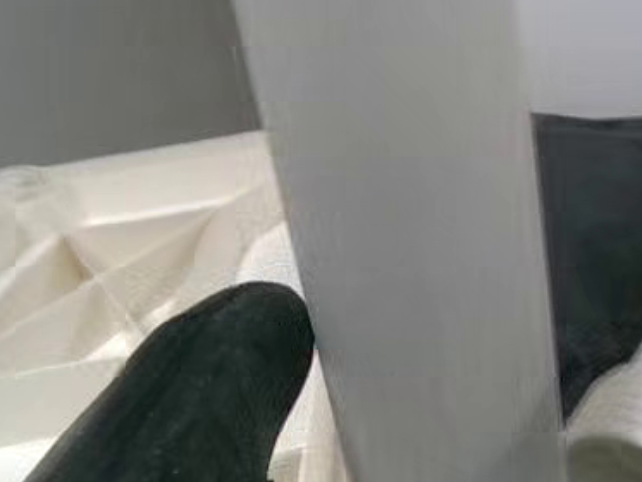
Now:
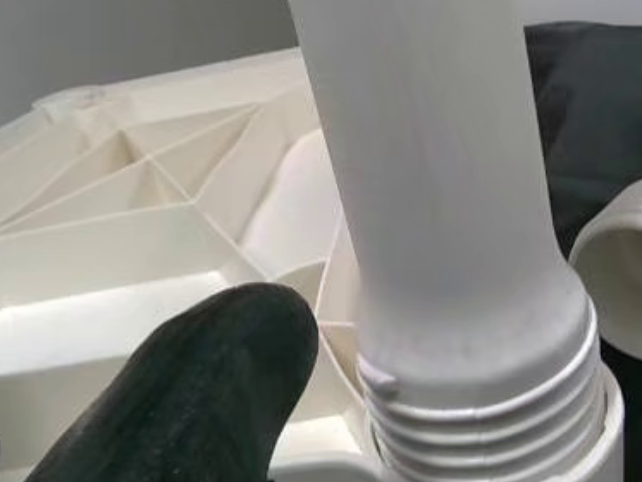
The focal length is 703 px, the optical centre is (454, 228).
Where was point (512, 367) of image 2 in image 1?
out of view
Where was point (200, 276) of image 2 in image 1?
hidden
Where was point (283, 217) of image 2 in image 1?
hidden
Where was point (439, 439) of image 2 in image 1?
out of view
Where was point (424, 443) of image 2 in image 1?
out of view
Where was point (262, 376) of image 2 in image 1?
on the gripper
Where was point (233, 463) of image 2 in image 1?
on the gripper
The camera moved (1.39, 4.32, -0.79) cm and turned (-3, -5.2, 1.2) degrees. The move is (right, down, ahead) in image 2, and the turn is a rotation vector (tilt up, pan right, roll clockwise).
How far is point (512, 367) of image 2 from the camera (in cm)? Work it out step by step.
Same point in image 1: out of view, so can't triangulate
Depth by eye: about 11.6 cm
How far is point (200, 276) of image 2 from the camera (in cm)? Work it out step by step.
Same point in image 1: hidden, so can't triangulate
Depth by eye: about 29.0 cm
